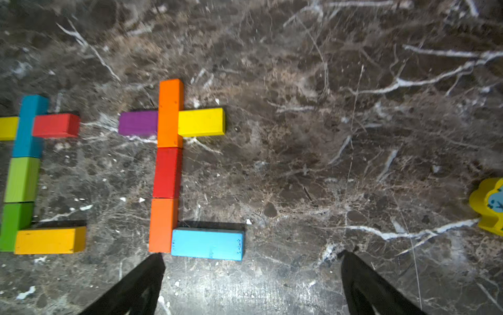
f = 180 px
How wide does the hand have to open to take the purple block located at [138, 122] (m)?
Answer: Roughly 0.033 m.
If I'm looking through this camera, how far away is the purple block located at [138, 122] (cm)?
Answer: Estimated at 24.1 cm.
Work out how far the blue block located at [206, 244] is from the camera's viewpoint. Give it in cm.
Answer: About 20.8 cm.
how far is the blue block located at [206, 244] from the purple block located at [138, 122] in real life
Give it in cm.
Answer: roughly 17.6 cm
